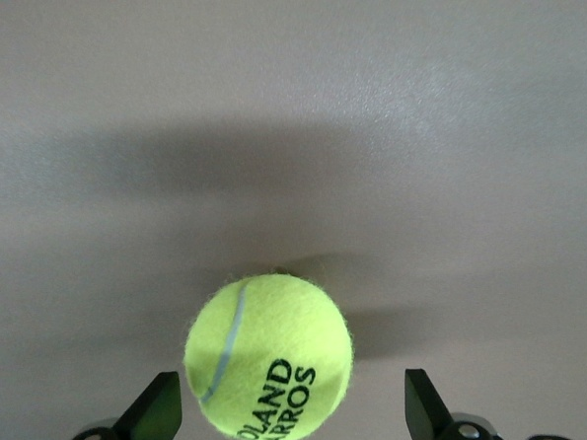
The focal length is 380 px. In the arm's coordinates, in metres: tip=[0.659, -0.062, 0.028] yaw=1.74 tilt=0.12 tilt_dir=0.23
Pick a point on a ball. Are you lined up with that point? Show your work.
Ball: at (268, 352)
Where the gripper would land: (292, 377)
Error right in the picture ≈ -0.006 m
Error up in the picture ≈ 0.027 m
Picture right, in the arm's axes = (cos(yaw), sin(yaw)) = (cos(1.74), sin(1.74)) = (-0.168, 0.986)
Picture up, in the arm's axes = (-sin(yaw), cos(yaw)) = (-0.986, -0.168)
Move = error right * picture right + error up * picture up = -0.006 * (-0.168, 0.986) + 0.027 * (-0.986, -0.168) = (-0.026, -0.010) m
Target = tip + move = (0.659, -0.062) + (-0.026, -0.010) = (0.633, -0.072) m
Distance to move = sqrt((-0.026)^2 + (-0.010)^2) = 0.028 m
Lined up (within 0.02 m)? 0.028 >= 0.02, so no
